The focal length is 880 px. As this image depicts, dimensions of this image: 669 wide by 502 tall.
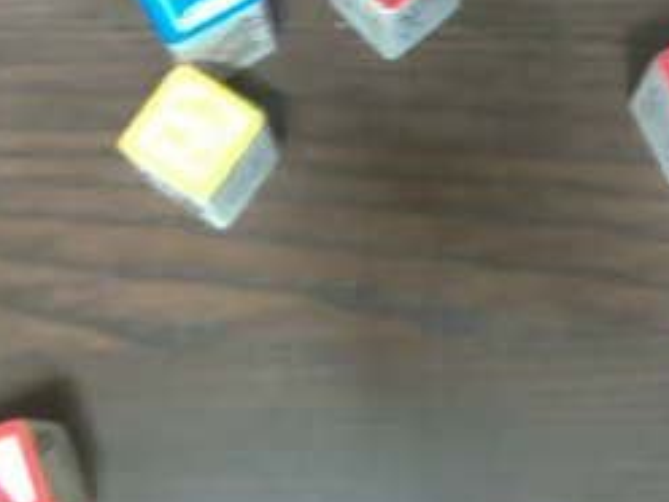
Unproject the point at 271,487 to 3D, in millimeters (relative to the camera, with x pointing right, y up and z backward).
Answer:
(-18, -69, -250)

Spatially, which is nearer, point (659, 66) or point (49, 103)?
point (659, 66)

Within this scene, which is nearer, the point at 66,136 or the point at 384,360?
the point at 384,360

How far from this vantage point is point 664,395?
246mm

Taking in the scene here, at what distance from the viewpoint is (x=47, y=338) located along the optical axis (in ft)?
0.87

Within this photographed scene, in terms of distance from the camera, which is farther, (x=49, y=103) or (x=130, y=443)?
(x=49, y=103)

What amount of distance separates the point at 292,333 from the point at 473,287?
0.06 metres

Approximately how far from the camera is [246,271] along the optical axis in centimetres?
26.6

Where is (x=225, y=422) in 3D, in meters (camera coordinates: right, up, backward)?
(-0.032, -0.051, -0.256)

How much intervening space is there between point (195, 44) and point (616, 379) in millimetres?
154

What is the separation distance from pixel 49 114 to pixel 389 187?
0.11m

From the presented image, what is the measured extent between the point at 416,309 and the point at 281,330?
0.04 meters

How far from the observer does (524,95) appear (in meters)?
0.27

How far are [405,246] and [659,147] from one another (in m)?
0.08

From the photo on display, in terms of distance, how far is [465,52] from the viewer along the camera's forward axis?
10.91 inches

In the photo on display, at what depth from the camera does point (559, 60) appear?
274 mm

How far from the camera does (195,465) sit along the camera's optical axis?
25.3cm

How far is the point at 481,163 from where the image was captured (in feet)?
0.88

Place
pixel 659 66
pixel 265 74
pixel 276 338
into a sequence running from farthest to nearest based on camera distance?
1. pixel 265 74
2. pixel 276 338
3. pixel 659 66

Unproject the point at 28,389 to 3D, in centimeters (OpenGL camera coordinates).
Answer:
(-9.2, -4.2, -26.3)

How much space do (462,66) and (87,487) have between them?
0.558 feet

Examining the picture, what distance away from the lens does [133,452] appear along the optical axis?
256 millimetres

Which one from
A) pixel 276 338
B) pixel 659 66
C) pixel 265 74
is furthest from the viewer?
pixel 265 74
